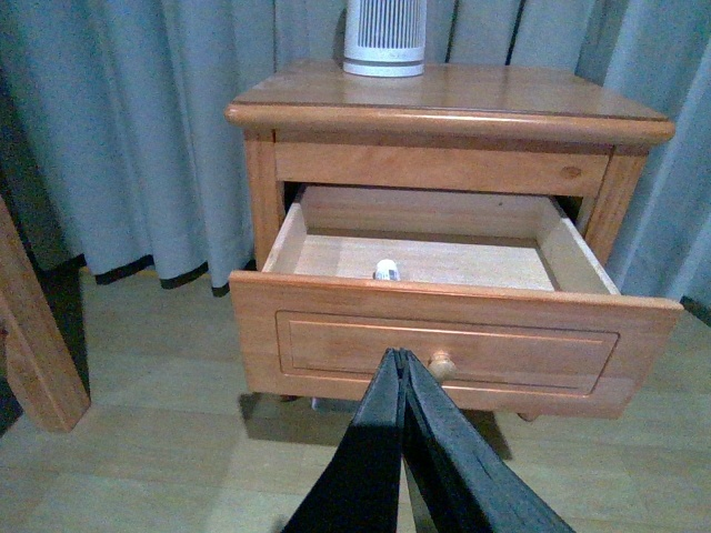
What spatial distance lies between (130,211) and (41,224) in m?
0.177

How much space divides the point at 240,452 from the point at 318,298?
416 mm

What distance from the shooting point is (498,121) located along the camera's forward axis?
0.465 m

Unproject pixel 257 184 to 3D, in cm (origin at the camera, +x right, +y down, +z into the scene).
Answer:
(-11.6, -10.5, 52.7)

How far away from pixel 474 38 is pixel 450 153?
0.378m

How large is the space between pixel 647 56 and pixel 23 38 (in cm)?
102.9

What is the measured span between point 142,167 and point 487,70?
0.650m

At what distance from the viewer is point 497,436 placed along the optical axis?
704mm

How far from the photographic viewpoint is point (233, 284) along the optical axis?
0.372 m

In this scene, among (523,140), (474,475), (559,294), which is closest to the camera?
(474,475)

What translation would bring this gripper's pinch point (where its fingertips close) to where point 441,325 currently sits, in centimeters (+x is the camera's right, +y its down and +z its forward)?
(6.5, 2.4, 27.7)

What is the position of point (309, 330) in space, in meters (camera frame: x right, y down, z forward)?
(-0.040, 0.051, 0.391)

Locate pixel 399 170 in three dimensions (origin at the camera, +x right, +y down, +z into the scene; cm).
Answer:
(5.1, -11.8, 51.3)

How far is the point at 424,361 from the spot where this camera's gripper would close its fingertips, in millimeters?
310

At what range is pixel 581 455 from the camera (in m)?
0.678

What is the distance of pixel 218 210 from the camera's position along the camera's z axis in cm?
87.3

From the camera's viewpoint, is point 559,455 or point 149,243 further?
point 149,243

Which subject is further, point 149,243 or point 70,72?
point 149,243

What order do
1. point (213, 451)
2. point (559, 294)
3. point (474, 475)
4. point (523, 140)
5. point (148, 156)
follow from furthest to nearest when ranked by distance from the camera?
point (148, 156)
point (213, 451)
point (523, 140)
point (559, 294)
point (474, 475)

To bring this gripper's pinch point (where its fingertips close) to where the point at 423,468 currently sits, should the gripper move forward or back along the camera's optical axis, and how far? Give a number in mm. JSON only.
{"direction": "back", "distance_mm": 27}

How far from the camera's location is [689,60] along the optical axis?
0.702m

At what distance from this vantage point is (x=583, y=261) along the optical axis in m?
0.478

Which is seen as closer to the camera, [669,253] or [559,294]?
[559,294]

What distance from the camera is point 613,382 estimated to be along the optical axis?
400mm

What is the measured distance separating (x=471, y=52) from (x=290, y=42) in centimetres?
31.7

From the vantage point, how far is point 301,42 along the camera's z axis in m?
0.788

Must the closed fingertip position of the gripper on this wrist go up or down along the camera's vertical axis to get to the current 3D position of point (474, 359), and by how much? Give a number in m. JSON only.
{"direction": "down", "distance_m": 0.056}
